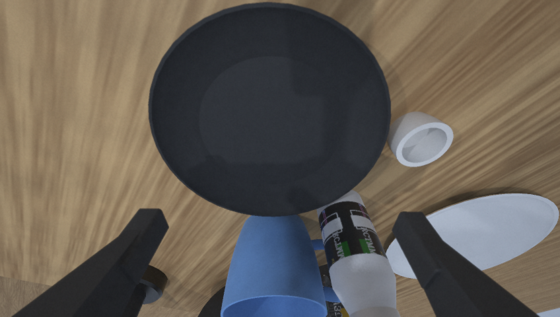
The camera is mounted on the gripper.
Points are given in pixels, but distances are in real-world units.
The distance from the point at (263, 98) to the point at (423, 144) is 12.1 centimetres.
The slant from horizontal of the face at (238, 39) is 28 deg.
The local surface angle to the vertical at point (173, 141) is 57 deg.
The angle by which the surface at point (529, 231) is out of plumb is 68 deg.
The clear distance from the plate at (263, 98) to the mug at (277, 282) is 0.9 centimetres.
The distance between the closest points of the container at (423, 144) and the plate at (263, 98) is 0.8 centimetres.
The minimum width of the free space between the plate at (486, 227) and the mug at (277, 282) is 5.3 centimetres.
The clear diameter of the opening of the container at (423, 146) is 2.8 centimetres.
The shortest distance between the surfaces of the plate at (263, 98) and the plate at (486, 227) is 9.3 centimetres.
